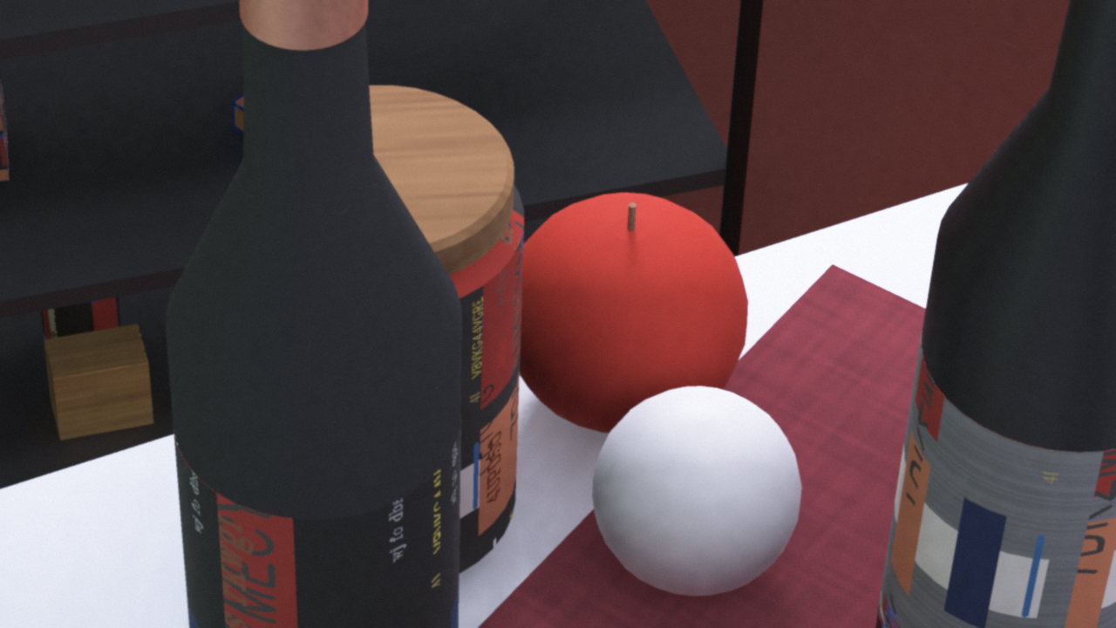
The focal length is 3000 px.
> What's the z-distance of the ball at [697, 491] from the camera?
0.908 metres
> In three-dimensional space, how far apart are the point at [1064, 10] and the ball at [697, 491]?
1.914 metres
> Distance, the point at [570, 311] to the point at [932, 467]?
0.169 metres
